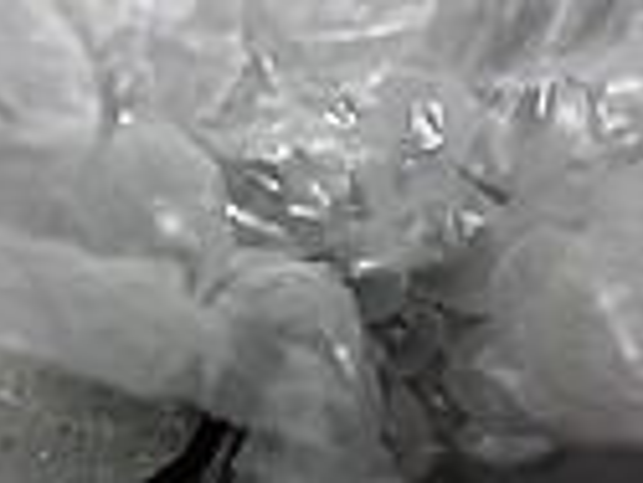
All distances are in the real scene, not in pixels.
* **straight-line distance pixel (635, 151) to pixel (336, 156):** 2.7 inches
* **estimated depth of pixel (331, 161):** 4.1 inches
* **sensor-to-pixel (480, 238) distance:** 4.4 inches
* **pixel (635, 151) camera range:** 4.3 inches
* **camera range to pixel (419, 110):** 4.2 inches
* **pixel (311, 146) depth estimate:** 4.1 inches
